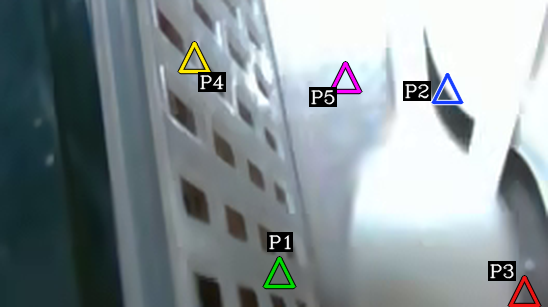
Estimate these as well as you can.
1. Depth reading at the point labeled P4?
12cm.
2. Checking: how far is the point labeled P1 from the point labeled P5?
6cm.
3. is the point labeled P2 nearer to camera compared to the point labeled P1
No.
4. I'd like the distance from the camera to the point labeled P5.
18cm.
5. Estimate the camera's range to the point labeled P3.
15cm.
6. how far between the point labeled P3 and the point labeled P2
5cm.
